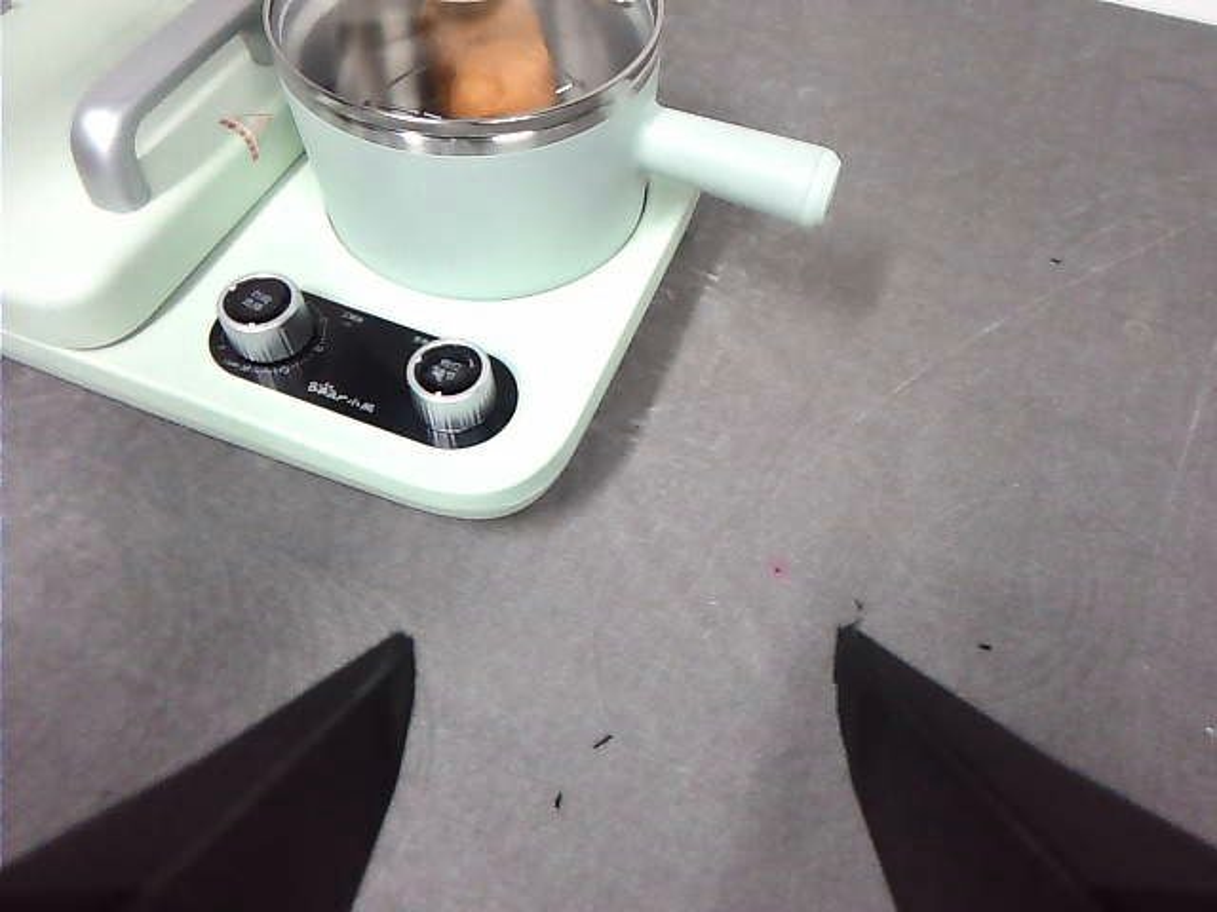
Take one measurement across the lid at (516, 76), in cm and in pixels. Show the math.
Actual size: about 13.5 cm
Edges: (284, 76), (647, 76)
Apparent size = 647 - 284 = 363 px
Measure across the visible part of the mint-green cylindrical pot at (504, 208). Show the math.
Actual size: about 20.8 cm
Edges: (307, 149), (826, 149)
Apparent size = 826 - 307 = 519 px
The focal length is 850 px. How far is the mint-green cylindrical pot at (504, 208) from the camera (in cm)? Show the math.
Depth = focal length * actual size / apparent size = 850 * 20.8 / 519 = 34.1 cm
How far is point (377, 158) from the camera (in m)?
0.32
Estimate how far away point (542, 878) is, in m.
0.31
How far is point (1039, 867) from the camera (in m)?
0.07
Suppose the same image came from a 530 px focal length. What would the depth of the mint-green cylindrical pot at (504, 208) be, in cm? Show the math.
Depth = focal length * actual size / apparent size = 530 * 20.8 / 519 = 21.2 cm
